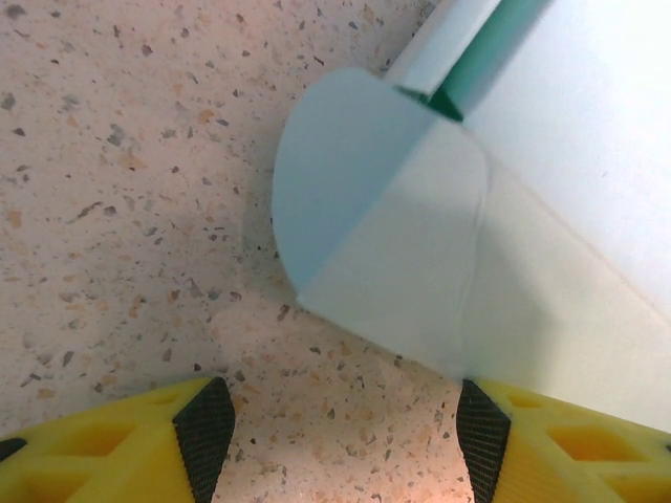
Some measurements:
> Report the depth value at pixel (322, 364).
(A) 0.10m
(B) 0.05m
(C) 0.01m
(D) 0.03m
A
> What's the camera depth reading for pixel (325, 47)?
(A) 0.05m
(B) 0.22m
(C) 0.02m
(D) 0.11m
D
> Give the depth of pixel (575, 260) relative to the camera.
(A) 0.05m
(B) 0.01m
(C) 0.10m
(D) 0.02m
C
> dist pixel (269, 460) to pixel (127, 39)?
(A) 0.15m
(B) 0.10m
B
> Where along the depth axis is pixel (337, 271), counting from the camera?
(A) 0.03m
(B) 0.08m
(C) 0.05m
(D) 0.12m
B
